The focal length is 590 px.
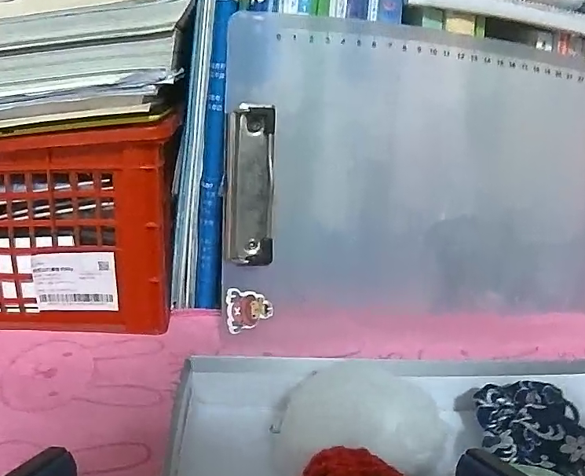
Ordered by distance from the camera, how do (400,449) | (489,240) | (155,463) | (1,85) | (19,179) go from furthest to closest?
(489,240) > (19,179) > (1,85) > (155,463) > (400,449)

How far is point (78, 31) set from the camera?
31.9 cm

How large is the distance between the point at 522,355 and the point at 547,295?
0.07m

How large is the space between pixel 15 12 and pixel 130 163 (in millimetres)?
123

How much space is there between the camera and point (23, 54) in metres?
0.32

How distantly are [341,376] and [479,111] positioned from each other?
215 mm

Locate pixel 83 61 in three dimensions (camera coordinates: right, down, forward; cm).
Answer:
(-12.5, -11.0, 33.0)

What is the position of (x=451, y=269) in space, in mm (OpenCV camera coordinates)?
(115, 21, 413)

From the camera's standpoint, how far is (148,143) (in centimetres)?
34.8

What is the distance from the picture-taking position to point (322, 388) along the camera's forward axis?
0.28m

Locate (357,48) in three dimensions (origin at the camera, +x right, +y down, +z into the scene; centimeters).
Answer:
(4.2, -12.3, 36.4)

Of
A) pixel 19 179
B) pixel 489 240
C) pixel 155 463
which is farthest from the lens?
pixel 489 240

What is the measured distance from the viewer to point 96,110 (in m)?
0.32

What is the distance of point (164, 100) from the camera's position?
13.76 inches

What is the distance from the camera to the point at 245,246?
14.43 inches

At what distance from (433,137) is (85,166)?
0.23m

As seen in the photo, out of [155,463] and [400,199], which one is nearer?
[155,463]

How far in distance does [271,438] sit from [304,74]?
220 millimetres

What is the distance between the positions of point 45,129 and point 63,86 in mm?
29

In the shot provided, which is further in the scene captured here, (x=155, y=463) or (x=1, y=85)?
(x=1, y=85)

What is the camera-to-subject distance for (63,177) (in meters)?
0.36

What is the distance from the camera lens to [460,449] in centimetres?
28.3

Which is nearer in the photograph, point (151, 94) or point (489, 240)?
point (151, 94)
